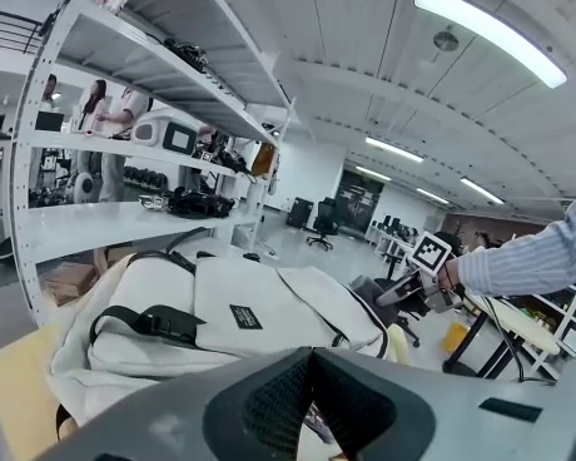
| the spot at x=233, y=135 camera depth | 6.9 feet. |
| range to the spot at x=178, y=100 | 3.9 feet. |
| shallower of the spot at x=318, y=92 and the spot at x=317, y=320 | The spot at x=317, y=320. |
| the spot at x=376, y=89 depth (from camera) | 7.6 feet. |
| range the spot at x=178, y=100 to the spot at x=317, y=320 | 5.5 feet. |
